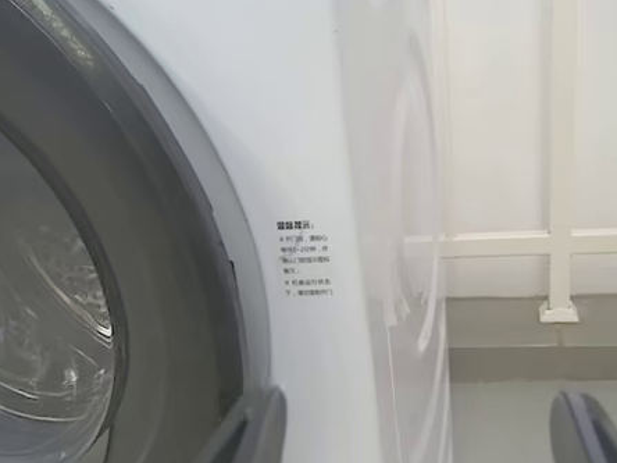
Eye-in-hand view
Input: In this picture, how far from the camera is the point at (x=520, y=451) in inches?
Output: 37.7 in
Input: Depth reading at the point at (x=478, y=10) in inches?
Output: 45.2 in
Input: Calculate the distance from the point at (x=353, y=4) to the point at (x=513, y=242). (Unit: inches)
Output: 34.6 in
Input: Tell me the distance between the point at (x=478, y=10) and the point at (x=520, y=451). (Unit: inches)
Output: 28.1 in
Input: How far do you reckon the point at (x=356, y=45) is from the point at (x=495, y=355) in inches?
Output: 34.9 in
